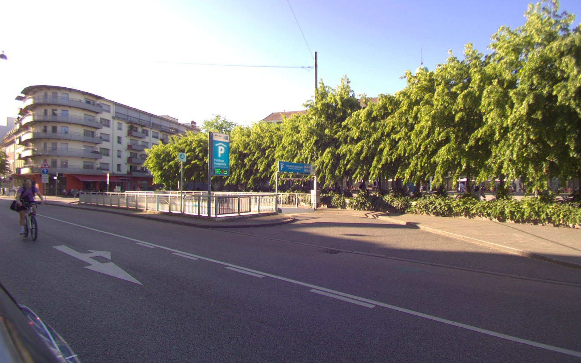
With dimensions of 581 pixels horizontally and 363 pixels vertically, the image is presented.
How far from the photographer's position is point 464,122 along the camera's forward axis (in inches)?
502

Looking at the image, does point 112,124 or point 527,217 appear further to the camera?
point 112,124

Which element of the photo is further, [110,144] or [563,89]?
[110,144]

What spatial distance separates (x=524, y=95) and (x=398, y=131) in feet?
19.4

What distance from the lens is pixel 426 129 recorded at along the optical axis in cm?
1385

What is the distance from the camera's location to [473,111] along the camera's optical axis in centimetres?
1346

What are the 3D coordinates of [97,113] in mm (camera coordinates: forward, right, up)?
(55900, -34834, 11983)

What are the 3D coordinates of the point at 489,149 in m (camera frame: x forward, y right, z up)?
(13.27, 8.94, 1.32)

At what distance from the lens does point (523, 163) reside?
1093 cm

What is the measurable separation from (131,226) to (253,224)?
506cm

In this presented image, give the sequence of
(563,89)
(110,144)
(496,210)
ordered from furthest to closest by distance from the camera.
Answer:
1. (110,144)
2. (496,210)
3. (563,89)

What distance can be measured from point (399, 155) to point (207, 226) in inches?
386

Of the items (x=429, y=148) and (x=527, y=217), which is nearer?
(x=527, y=217)

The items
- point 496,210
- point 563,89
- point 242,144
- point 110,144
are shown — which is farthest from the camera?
point 110,144

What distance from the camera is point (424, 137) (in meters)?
13.8

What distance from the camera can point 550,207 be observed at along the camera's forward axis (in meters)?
10.9

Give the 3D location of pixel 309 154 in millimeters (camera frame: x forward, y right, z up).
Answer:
(21167, 1663, 1778)

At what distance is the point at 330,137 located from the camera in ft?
63.6

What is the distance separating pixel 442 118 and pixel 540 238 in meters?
6.11

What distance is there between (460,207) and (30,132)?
68842 mm

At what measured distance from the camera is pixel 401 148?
49.6 ft

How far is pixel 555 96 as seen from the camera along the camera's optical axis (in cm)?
1060

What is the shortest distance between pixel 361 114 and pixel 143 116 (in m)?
64.1
